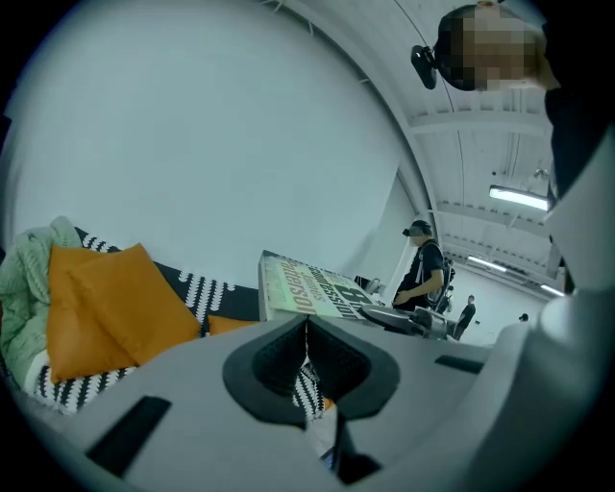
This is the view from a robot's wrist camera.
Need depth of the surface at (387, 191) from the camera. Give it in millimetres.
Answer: I'd estimate 1400 millimetres.
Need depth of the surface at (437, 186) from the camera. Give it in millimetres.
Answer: I'd estimate 1767 millimetres.
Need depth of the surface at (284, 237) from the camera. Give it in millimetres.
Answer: I'd estimate 897 millimetres.
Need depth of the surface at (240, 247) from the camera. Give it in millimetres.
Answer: I'd estimate 765 millimetres.
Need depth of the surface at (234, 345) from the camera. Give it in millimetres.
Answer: I'd estimate 63 millimetres.
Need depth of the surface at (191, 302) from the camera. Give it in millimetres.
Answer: I'd estimate 611 millimetres.
